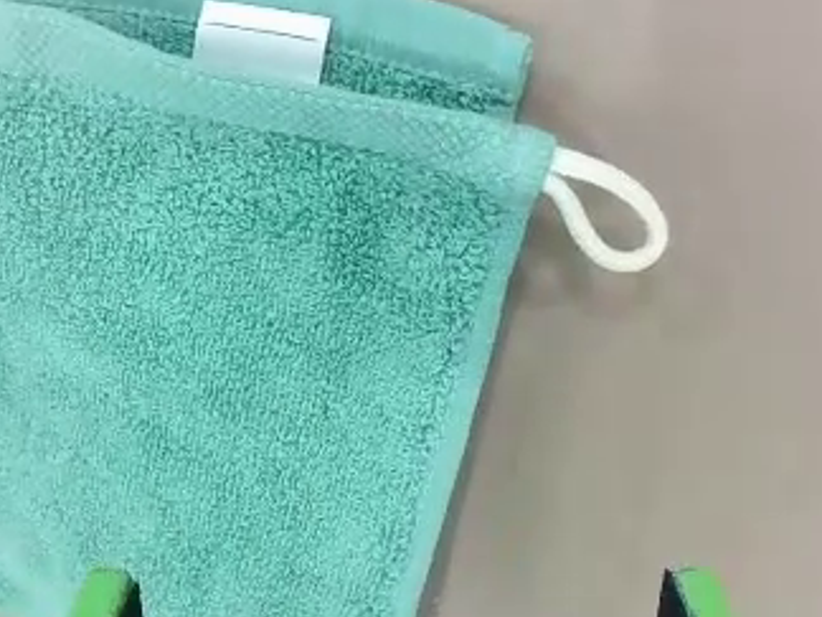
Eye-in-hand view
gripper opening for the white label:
1.6 centimeters.
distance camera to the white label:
20.8 centimeters.
